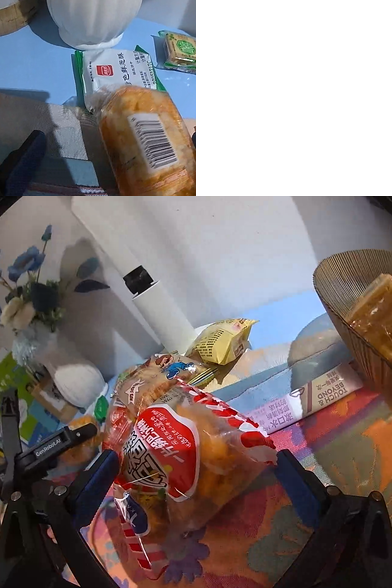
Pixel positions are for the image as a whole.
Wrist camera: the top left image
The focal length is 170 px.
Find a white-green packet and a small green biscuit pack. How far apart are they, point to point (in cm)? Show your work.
White-green packet: pixel (118, 72), depth: about 13.4 cm
Small green biscuit pack: pixel (183, 49), depth: about 17.3 cm
Difference across the image: about 7.6 cm
Depth difference = 17.3 - 13.4 = 3.9 cm
Straight-line distance = sqrt(difference across the image^2 + depth difference^2) = sqrt(7.6^2 + 3.9^2) = 8.5 cm
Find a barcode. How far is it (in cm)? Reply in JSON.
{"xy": [150, 150], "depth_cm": 7.5}
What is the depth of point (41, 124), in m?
0.115
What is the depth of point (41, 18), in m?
0.195
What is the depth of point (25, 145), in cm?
8.2
